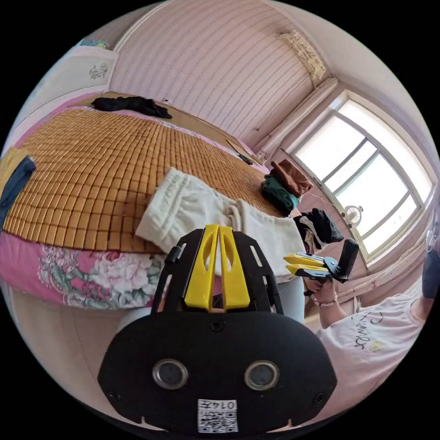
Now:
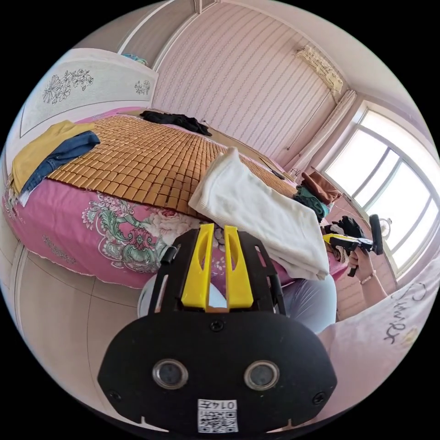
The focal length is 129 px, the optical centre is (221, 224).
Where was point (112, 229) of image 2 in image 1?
[66, 287]
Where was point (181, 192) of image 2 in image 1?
[123, 221]
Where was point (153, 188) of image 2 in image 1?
[92, 223]
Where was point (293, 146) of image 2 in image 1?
[263, 127]
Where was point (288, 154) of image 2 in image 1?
[257, 135]
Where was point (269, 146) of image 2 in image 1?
[238, 126]
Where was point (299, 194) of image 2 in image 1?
[268, 185]
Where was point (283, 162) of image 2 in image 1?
[252, 143]
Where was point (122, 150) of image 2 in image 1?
[59, 167]
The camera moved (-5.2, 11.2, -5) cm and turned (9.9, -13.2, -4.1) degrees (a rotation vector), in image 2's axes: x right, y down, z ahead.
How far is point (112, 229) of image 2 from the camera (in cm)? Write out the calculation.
In image 1: (66, 287)
Lens distortion: too large to triangulate
Estimated depth ≈ 20.2 cm
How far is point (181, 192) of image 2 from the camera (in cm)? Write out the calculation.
In image 1: (123, 221)
Lens distortion: too large to triangulate
Estimated depth ≈ 33.8 cm
